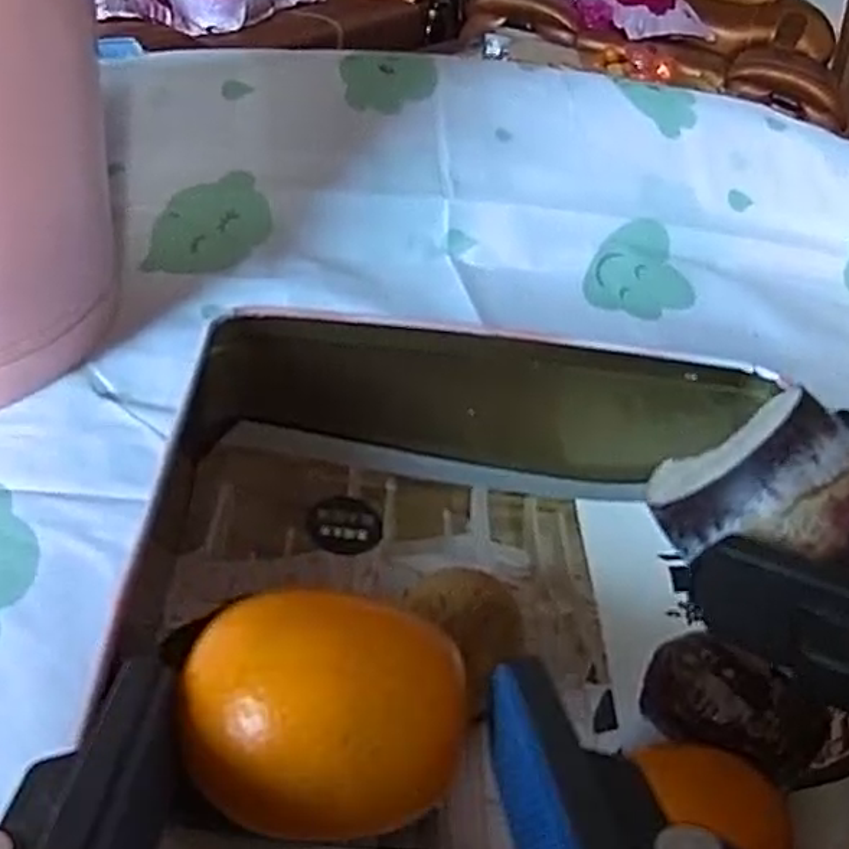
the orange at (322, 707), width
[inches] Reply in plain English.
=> The orange at (322, 707) is roughly 1.5 in across.
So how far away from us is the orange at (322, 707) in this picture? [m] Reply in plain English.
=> The camera is separated from the orange at (322, 707) by 0.104 m.
